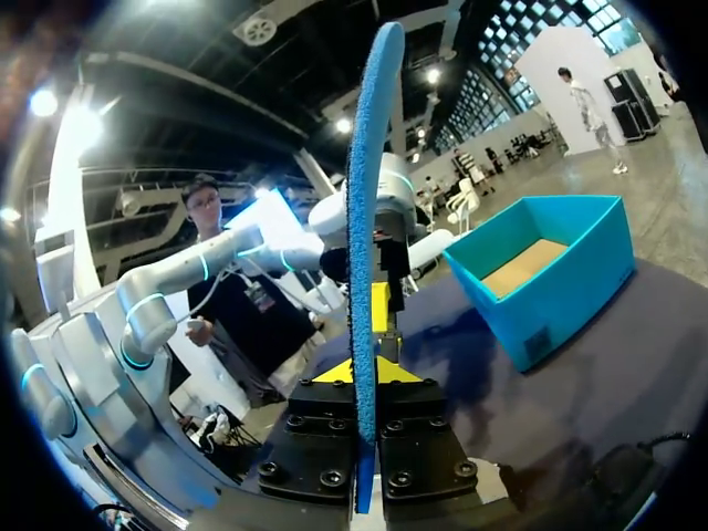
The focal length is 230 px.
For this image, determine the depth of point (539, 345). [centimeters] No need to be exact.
It's about 25 centimeters away.

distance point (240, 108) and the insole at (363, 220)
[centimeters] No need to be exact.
Around 590 centimeters.

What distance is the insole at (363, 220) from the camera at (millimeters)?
Approximately 65 millimeters.

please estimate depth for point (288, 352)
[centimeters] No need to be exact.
Maybe 91 centimeters.

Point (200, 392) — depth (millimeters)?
About 2076 millimeters from the camera.

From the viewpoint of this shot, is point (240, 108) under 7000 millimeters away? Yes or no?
yes

